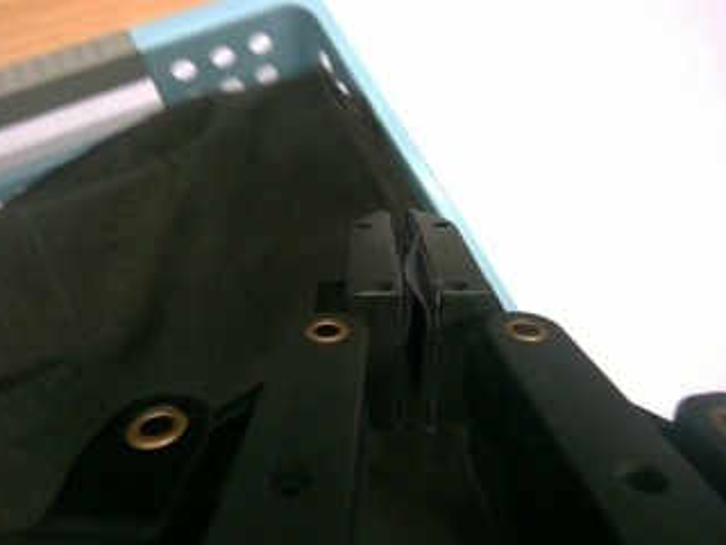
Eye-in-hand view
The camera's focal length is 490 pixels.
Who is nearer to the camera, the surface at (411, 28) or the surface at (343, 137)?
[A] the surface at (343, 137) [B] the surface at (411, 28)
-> A
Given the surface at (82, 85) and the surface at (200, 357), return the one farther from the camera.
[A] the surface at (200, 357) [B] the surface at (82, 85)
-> A
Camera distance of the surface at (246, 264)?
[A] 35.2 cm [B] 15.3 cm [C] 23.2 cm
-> C
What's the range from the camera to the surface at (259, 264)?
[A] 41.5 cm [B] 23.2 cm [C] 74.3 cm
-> B
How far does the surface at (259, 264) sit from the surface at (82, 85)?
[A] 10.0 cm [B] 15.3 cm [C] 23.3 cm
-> A
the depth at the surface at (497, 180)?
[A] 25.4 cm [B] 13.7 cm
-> A
